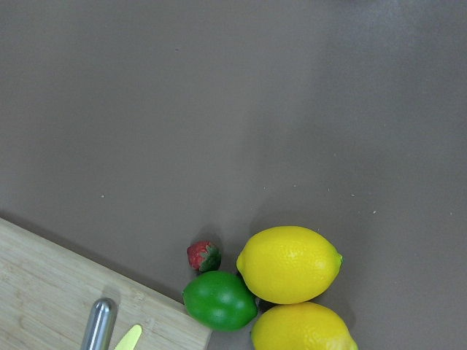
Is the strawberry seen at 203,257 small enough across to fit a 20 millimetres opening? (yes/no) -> no
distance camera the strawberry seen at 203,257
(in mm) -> 329 millimetres
